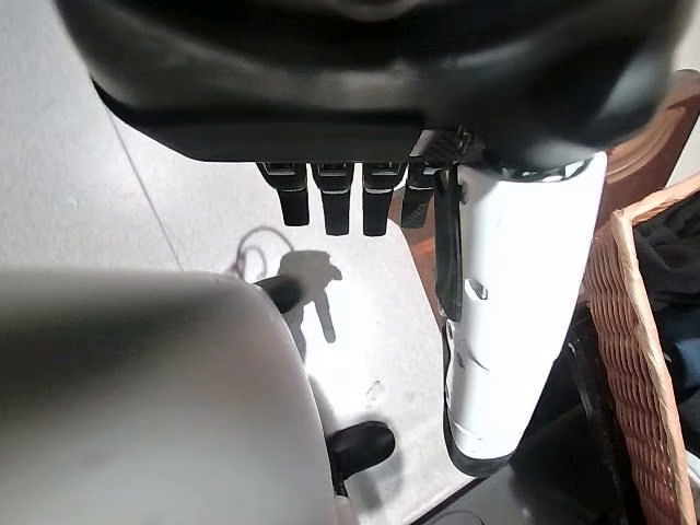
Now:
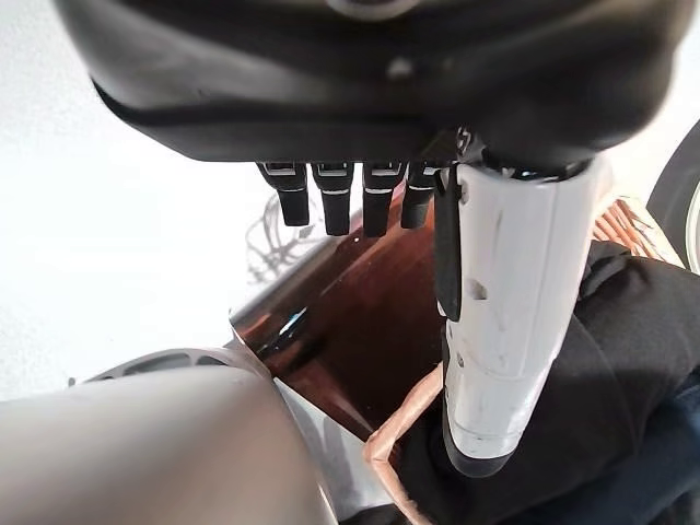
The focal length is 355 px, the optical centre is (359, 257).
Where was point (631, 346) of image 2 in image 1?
out of view
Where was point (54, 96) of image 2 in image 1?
out of view
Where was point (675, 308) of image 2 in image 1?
out of view
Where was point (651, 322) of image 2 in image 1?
out of view
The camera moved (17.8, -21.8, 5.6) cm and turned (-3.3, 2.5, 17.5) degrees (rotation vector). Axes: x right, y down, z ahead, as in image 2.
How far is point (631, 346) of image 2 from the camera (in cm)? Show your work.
Match in image 1: out of view, so can't triangulate
Depth by eye ~ 22.7 cm
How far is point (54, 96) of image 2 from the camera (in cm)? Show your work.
Match in image 1: out of view, so can't triangulate
Depth by eye ~ 56.4 cm
